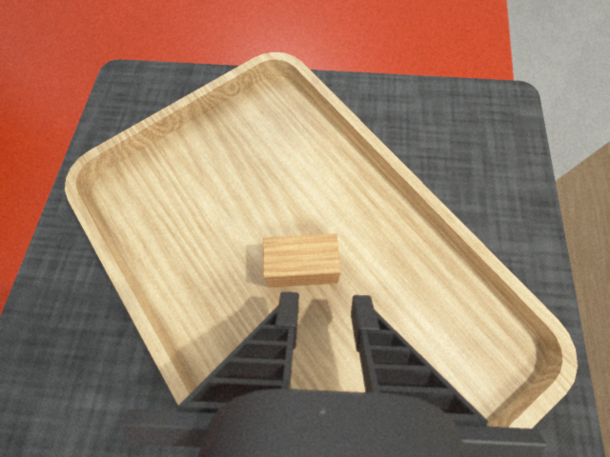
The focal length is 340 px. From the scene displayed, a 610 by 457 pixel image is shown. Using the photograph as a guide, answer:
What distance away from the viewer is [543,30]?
1.514 meters

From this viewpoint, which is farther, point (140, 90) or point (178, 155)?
point (140, 90)

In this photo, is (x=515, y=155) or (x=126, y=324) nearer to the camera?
(x=126, y=324)

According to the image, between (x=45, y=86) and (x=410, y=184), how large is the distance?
12.66 inches

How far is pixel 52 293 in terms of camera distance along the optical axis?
230 mm

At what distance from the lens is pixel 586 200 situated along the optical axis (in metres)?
0.663

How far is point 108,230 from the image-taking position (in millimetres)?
241

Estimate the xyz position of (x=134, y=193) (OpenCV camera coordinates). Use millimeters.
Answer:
(-127, -26, 252)

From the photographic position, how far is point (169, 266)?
23.2 cm

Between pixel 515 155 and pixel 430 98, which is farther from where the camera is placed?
pixel 430 98

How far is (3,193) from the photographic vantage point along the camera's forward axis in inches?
10.25

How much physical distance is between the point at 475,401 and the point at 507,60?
0.903 ft

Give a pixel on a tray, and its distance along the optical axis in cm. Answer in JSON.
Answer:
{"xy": [296, 176], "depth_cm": 25.4}

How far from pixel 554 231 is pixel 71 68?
416mm

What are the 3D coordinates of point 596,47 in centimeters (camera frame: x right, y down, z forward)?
(126.6, -78.9, 147.2)

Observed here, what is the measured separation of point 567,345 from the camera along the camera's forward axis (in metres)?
0.191

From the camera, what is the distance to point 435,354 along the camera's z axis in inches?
8.16

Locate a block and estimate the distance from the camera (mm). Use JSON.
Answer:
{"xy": [301, 260], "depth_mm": 199}

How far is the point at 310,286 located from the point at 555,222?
0.586ft
